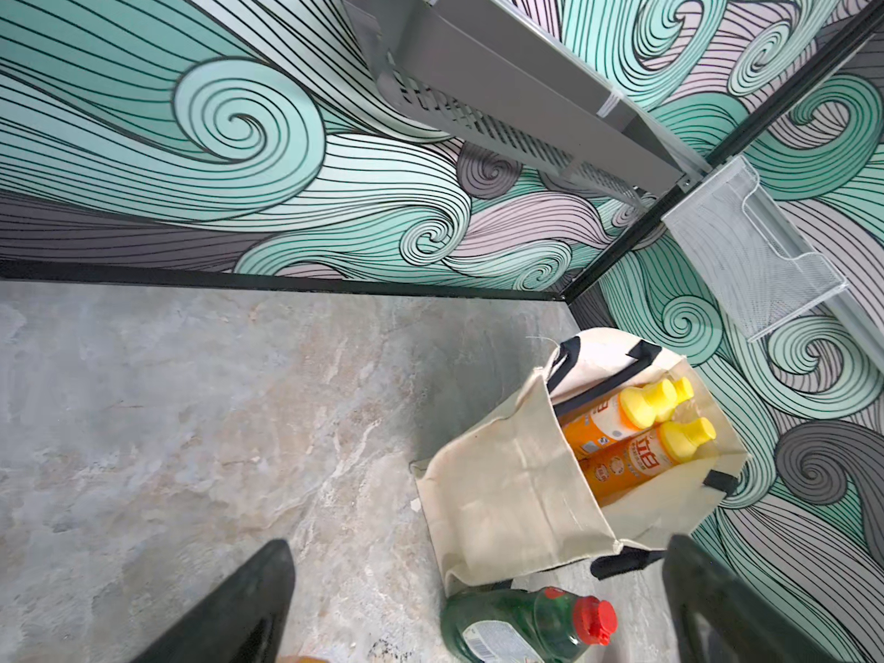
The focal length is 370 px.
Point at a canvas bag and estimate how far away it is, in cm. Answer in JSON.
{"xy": [515, 519], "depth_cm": 34.7}
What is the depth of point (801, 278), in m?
0.598
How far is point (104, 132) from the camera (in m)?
0.331
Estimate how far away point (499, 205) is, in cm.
63.7
